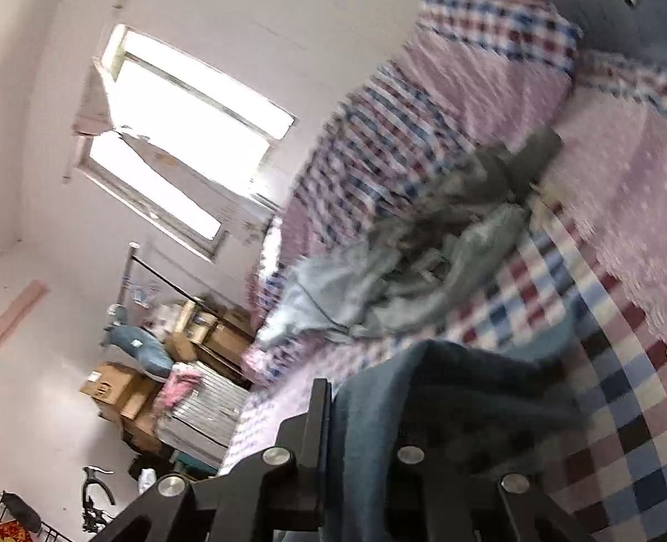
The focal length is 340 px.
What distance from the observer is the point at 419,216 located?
600mm

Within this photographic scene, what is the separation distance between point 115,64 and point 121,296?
1.407m

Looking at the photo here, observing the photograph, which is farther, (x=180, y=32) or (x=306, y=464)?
(x=180, y=32)

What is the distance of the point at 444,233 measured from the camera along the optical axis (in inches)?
23.02

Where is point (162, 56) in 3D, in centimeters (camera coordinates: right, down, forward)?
(-87.9, -112.8, 135.6)

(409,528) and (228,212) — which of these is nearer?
(409,528)

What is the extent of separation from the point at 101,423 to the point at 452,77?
256.6 centimetres

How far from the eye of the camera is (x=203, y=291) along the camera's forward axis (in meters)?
1.988

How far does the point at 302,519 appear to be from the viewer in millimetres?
60

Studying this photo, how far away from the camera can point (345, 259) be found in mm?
940

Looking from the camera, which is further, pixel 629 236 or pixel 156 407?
pixel 156 407

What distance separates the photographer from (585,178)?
372 millimetres

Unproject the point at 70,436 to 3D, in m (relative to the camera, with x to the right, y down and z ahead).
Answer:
(-1.732, 1.024, 1.544)

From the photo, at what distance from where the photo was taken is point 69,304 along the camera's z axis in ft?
6.933

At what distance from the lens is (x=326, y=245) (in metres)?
1.040

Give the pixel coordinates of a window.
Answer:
[179, 134]

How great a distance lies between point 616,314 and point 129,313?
2329 mm

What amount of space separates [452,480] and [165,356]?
1977mm
